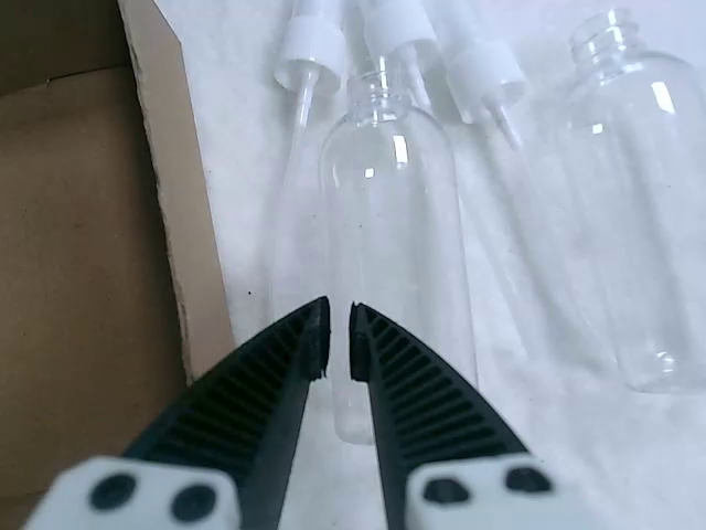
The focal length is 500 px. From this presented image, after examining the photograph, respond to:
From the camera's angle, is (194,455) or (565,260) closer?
(194,455)

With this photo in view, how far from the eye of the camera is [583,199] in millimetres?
178

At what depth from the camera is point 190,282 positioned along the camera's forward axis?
132mm

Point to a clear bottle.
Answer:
[392,210]

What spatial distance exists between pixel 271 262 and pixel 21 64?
0.381ft

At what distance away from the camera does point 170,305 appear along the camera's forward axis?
0.585ft

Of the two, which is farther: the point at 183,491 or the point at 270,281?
the point at 270,281

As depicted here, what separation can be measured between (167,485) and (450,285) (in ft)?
0.392

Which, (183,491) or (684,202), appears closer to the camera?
(183,491)

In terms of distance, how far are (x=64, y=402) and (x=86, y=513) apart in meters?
0.129

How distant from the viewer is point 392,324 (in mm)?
126

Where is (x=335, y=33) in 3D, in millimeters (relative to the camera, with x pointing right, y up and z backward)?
(-9, 82, -176)

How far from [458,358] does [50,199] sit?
0.161m

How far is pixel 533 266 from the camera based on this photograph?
173 mm

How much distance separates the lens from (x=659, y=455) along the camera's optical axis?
0.162 meters

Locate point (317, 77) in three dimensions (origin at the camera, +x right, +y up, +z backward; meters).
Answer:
(-0.016, 0.067, -0.177)

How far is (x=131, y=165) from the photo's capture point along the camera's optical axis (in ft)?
0.612

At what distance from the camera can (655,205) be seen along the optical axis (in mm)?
173
